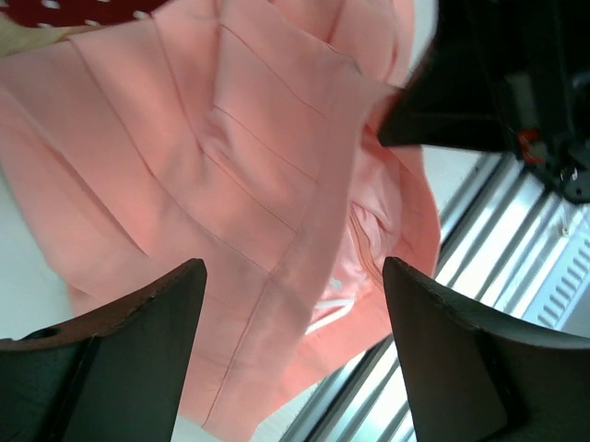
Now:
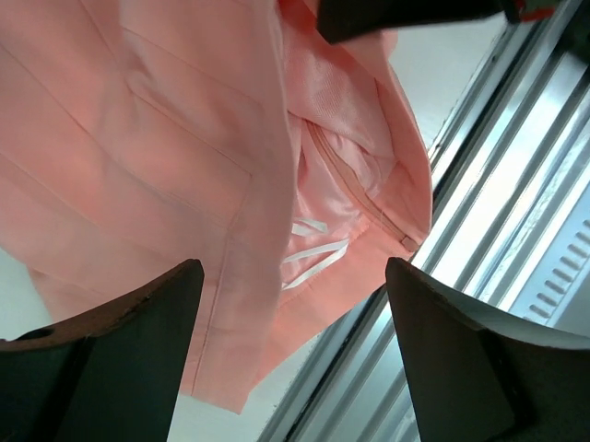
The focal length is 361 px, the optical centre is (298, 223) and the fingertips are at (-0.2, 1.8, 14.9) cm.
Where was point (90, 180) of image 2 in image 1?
[151, 218]
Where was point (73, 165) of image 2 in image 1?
[140, 201]
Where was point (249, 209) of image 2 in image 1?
[291, 259]
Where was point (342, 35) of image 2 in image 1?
[394, 143]
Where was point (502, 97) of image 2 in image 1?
[483, 199]
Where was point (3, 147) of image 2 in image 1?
[87, 178]
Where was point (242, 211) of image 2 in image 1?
[285, 260]
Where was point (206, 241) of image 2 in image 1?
[245, 283]
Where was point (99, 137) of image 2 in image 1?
[165, 183]
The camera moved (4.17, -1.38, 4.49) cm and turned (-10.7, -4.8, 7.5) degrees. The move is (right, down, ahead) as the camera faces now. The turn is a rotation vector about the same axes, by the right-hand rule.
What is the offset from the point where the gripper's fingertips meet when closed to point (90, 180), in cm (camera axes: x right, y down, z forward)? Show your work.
Match in image 1: (151, 218)
Lens distortion: small
Without the rotation = (151, 218) rotated by (10.7, 4.8, -7.5) degrees = (179, 168)
Parallax in x = 179 - 90 = 89 px
Pixels from centre = 179 - 298 = -119 px
Depth = (focal length · move right - pixels from centre · move ahead) / parallax = (361 · 4.17 - (-119) · 4.49) / 89 = (1505.37 - (-534.31)) / 89 = 2039.68 / 89 = 22.9 cm
Right of the camera = (x - centre x) · depth / focal length = (90 - 298) · 22.9 / 361 = -13.2 cm
Down from the camera = (y - centre y) · depth / focal length = (180 - 223) · 22.9 / 361 = -2.7 cm
Offset = (right, down, depth) - fingertips = (-13.2, -2.7, 22.9) - (-0.2, 1.8, 14.9) = (-13.0, -4.5, 8.0) cm
Between the fingers? no
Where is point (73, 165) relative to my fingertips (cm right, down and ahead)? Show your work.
Match in image 1: (140, 201)
Lens distortion: small
Without the rotation = (140, 201) rotated by (10.7, 4.8, -7.5) degrees = (166, 153)
Parallax in x = 166 - 73 = 93 px
Pixels from centre = 166 - 298 = -132 px
Depth = (focal length · move right - pixels from centre · move ahead) / parallax = (361 · 4.17 - (-132) · 4.49) / 93 = (1505.37 - (-592.68)) / 93 = 2098.05 / 93 = 22.6 cm
Right of the camera = (x - centre x) · depth / focal length = (73 - 298) · 22.6 / 361 = -14.1 cm
Down from the camera = (y - centre y) · depth / focal length = (165 - 223) · 22.6 / 361 = -3.6 cm
Offset = (right, down, depth) - fingertips = (-14.1, -3.6, 22.6) - (-0.2, 1.8, 14.9) = (-13.9, -5.4, 7.7) cm
Between the fingers? no
